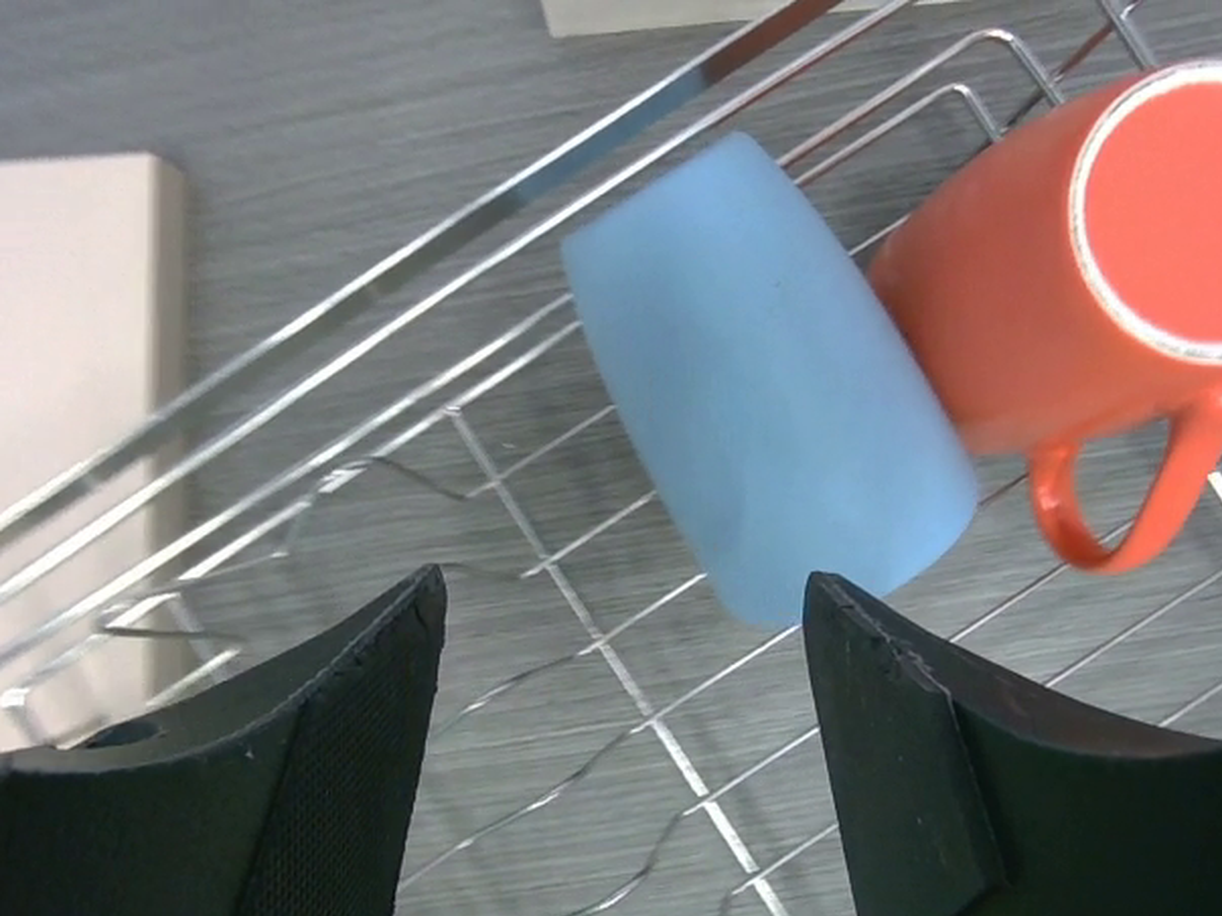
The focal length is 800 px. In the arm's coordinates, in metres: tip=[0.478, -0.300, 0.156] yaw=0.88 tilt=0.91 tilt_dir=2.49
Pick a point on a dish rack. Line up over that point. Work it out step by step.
Dish rack: pixel (258, 531)
Spot straight below the gripper: (652, 555)
Error right in the image ≈ -0.141 m
Error up in the image ≈ 0.008 m
Image right, in the arm's axes = (cos(yaw), sin(yaw)) = (cos(0.88), sin(0.88)) = (0.637, 0.771)
Image up, in the arm's axes = (-sin(yaw), cos(yaw)) = (-0.771, 0.637)
Move = error right × image right + error up × image up = -0.141 × (0.637, 0.771) + 0.008 × (-0.771, 0.637) = (-0.096, -0.104) m
New position = tip + move = (0.478, -0.300) + (-0.096, -0.104) = (0.382, -0.404) m
Distance to move = √((-0.096)² + (-0.104)²) = 0.142 m
Already lined up (within 0.02 m)? 0.142 ≥ 0.02, so no
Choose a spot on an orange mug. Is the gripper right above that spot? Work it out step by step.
Orange mug: pixel (1091, 284)
Spot straight below the gripper: (652, 555)
Error right in the image ≈ 0.085 m
Error up in the image ≈ 0.056 m
Image right, in the arm's axes = (cos(yaw), sin(yaw)) = (cos(0.88), sin(0.88)) = (0.637, 0.771)
Image up, in the arm's axes = (-sin(yaw), cos(yaw)) = (-0.771, 0.637)
Move = error right × image right + error up × image up = 0.085 × (0.637, 0.771) + 0.056 × (-0.771, 0.637) = (0.011, 0.101) m
New position = tip + move = (0.478, -0.300) + (0.011, 0.101) = (0.489, -0.199) m
Distance to move = √(0.011² + 0.101²) = 0.102 m
Lined up (within 0.02 m)? 0.102 ≥ 0.02, so no
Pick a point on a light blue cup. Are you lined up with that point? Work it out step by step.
Light blue cup: pixel (795, 440)
Spot straight below the gripper: (652, 555)
Error right in the image ≈ 0.035 m
Error up in the image ≈ 0.030 m
Image right, in the arm's axes = (cos(yaw), sin(yaw)) = (cos(0.88), sin(0.88)) = (0.637, 0.771)
Image up, in the arm's axes = (-sin(yaw), cos(yaw)) = (-0.771, 0.637)
Move = error right × image right + error up × image up = 0.035 × (0.637, 0.771) + 0.030 × (-0.771, 0.637) = (-0.001, 0.046) m
New position = tip + move = (0.478, -0.300) + (-0.001, 0.046) = (0.477, -0.254) m
Distance to move = √((-0.001)² + 0.046²) = 0.046 m
Lined up (within 0.02 m)? 0.046 ≥ 0.02, so no
